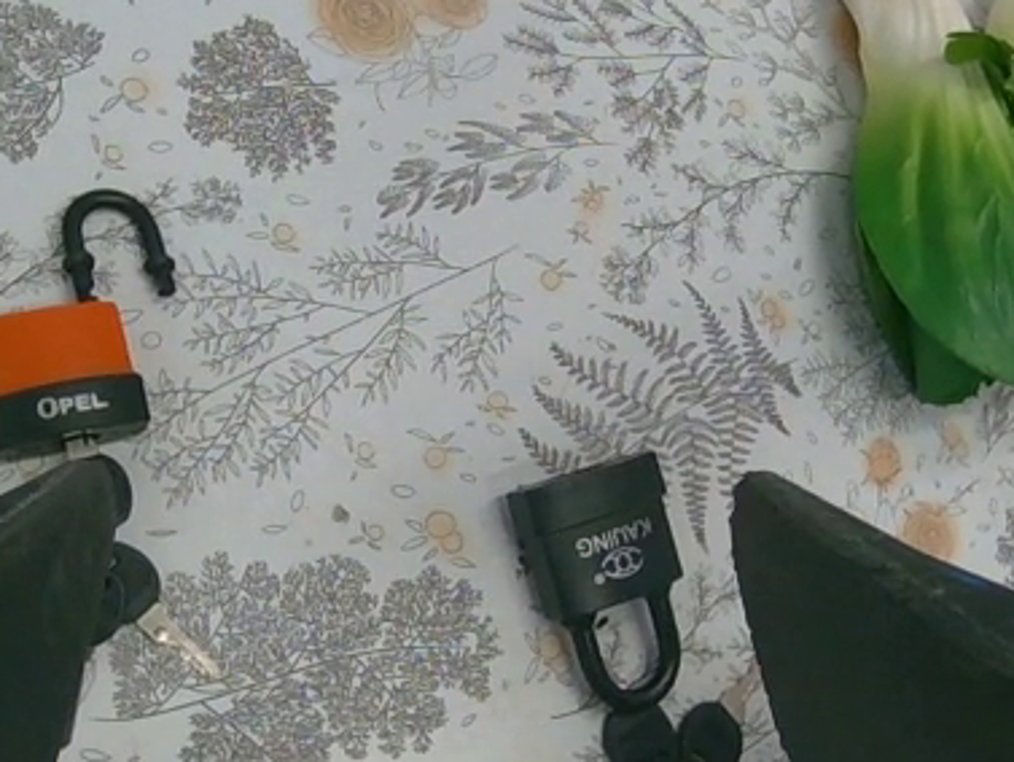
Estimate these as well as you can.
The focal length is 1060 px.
### If you crop this photo from the bottom edge upward, is the black padlock @ (595, 542) the last of the two to be cut away, compared with the orange OPEL padlock @ (63, 383)?
[A] yes
[B] no
B

### Suppose another picture is butted against this photo's right edge. Is the orange OPEL padlock @ (63, 383) nearer that shared border than the opposite edge?
[A] no
[B] yes
A

### In a horizontally flipped copy of this photo, which side would the orange OPEL padlock @ (63, 383) be on compared with the black padlock @ (595, 542), left or right?
[A] right
[B] left
A

